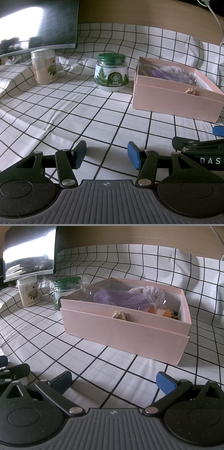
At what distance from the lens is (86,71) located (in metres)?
0.41

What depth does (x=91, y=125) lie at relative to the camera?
0.21m

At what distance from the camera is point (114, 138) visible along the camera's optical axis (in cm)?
18.8

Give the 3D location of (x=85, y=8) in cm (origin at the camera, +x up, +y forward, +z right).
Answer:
(42.9, 40.1, -10.4)

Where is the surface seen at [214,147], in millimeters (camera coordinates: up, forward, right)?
(-33, 89, 97)

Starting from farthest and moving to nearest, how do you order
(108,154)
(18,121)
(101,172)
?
(18,121) > (108,154) > (101,172)

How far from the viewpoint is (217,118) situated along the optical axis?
216mm

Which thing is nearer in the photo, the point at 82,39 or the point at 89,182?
the point at 89,182

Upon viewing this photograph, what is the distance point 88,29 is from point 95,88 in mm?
316

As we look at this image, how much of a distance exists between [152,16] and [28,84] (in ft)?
1.56

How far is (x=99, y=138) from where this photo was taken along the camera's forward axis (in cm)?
18.6

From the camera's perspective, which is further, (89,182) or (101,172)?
(101,172)

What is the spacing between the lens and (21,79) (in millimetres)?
328

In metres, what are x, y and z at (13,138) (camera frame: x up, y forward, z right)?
(-0.044, 0.168, -0.165)

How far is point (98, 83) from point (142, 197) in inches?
10.72

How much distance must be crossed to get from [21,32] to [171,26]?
2.018 ft

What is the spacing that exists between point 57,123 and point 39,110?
6.7 centimetres

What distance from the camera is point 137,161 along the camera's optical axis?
10.1 cm

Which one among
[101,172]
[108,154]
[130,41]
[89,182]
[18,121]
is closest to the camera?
[89,182]

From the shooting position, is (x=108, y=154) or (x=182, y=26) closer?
(x=108, y=154)

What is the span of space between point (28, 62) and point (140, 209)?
0.65 m

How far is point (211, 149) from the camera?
88 mm

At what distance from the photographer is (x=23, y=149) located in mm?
154
